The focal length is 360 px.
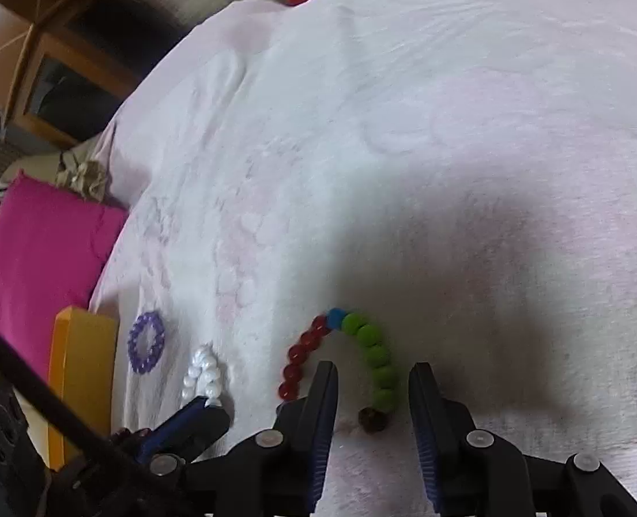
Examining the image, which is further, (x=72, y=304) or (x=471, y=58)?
(x=72, y=304)

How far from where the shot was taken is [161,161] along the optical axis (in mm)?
538

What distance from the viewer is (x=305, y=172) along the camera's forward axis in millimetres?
209

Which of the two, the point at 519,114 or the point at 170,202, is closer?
the point at 519,114

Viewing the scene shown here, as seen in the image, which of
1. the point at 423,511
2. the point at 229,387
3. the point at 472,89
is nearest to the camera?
the point at 423,511

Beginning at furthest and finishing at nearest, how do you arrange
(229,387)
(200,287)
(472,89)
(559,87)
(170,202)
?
(170,202) → (200,287) → (229,387) → (472,89) → (559,87)

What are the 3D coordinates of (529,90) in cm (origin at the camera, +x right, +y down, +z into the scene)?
(9.6, -8.2, 13.2)

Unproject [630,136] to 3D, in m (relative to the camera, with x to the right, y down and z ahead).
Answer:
(0.124, -0.053, 0.096)

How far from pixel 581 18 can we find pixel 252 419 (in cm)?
29.3

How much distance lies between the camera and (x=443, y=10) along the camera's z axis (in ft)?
0.654

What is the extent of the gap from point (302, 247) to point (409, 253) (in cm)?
6.4

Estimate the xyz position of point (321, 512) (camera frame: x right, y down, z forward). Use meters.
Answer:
(-0.002, 0.111, 0.128)

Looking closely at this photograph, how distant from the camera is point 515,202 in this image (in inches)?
4.81

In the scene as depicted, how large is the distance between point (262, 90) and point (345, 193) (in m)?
0.222

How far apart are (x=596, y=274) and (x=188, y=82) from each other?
541mm

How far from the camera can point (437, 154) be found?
0.153m

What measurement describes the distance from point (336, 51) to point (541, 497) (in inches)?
12.46

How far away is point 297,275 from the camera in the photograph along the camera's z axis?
186mm

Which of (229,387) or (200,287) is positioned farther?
(200,287)

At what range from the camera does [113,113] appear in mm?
841

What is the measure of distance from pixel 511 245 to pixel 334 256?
8.4cm

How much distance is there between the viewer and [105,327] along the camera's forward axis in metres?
0.346

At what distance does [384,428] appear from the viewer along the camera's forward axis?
0.125m
